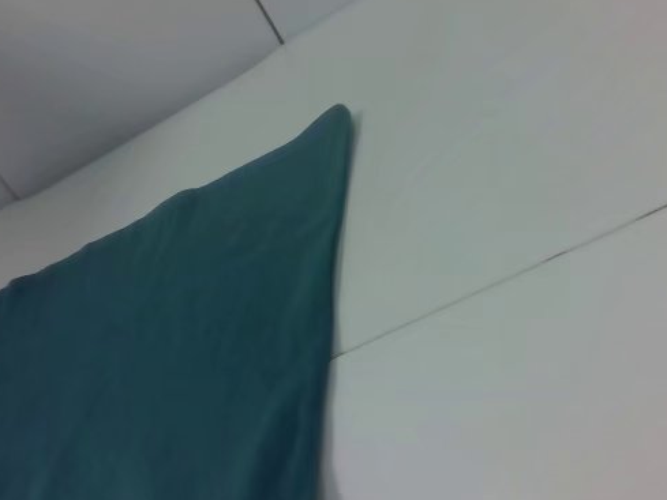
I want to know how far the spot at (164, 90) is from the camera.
993 mm
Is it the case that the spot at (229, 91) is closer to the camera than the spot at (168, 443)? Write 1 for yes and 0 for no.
0
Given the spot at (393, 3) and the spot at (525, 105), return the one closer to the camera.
the spot at (525, 105)
